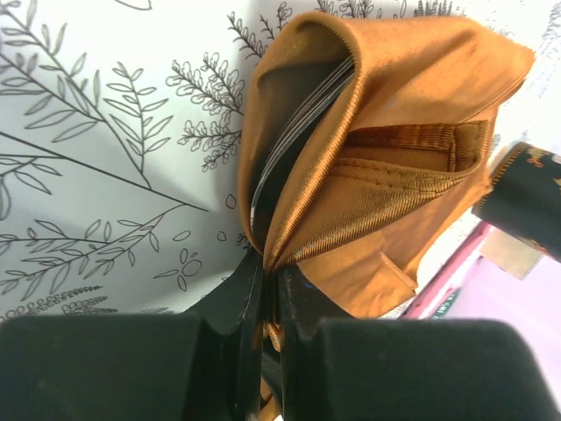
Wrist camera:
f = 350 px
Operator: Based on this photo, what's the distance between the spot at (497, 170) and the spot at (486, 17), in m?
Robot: ~0.259 m.
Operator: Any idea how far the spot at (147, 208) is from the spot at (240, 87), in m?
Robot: ~0.044 m.
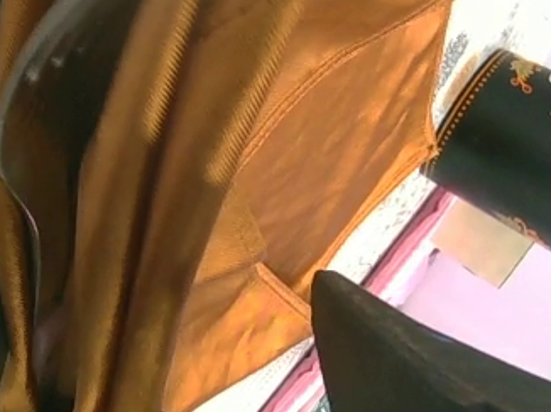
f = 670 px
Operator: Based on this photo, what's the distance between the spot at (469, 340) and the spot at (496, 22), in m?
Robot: ~0.583 m.
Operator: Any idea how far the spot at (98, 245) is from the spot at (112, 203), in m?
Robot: ~0.011 m.
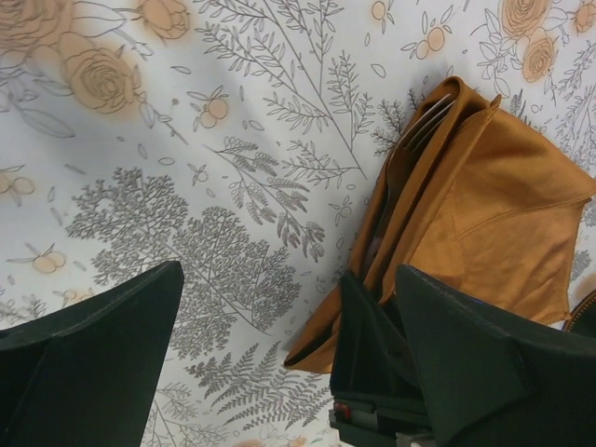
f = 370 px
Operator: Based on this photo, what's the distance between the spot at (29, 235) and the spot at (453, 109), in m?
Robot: ~0.229 m.
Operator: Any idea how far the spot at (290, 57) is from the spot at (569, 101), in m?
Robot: ~0.225 m.
